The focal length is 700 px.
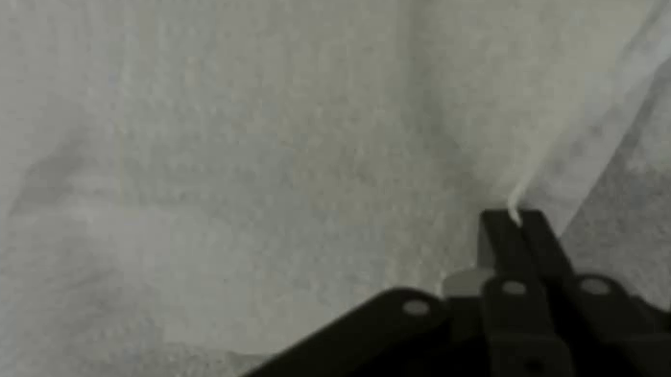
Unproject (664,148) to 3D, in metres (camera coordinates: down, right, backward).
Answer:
(-0.011, 0.088, -0.181)

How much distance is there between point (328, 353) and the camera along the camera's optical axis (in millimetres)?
108

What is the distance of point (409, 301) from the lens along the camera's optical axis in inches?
4.71

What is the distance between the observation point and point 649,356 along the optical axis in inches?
3.81

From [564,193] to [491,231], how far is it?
3.7cm

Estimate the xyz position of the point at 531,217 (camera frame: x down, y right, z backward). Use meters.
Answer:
(0.007, 0.045, -0.158)

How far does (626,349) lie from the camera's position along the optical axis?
0.10 metres

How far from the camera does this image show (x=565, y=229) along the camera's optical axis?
181 mm

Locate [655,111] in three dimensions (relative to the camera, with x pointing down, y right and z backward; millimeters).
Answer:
(-21, 85, -182)

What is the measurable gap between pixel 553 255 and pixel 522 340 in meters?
0.04

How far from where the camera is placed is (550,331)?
11.0 cm

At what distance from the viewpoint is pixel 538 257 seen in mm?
140

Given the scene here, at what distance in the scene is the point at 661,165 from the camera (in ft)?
0.59

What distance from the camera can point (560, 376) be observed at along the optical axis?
9.4cm
